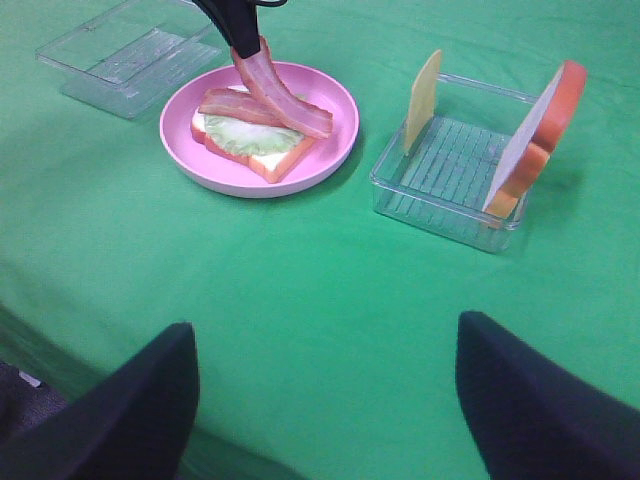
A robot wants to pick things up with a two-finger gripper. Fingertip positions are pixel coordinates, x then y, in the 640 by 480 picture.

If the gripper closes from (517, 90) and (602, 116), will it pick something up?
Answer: Yes

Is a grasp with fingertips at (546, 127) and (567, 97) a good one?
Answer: No

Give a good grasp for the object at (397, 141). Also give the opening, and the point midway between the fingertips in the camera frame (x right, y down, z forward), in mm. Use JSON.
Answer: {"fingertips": [[530, 103], [585, 119]], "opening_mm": 44, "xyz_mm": [196, -91, 417]}

